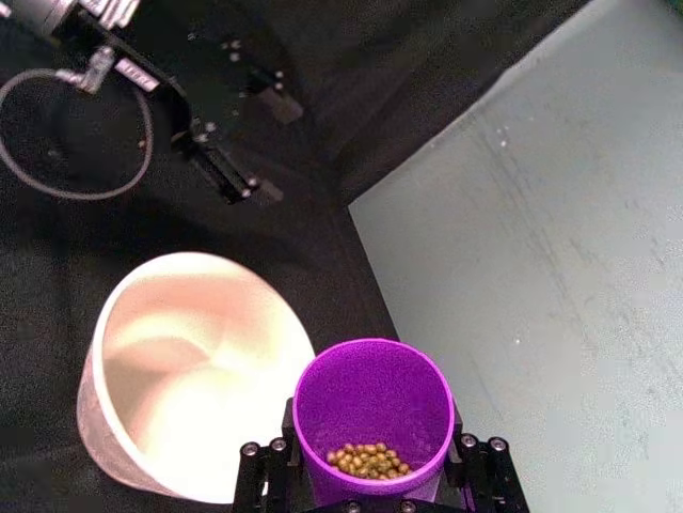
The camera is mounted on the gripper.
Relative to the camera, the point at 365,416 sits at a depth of 168mm.
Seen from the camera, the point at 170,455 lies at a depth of 242mm.
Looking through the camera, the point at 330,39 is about 731mm away.
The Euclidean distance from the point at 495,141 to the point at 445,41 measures 197mm.
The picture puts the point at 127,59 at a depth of 233mm.
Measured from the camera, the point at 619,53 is 657mm away.
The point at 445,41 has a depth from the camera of 727mm.
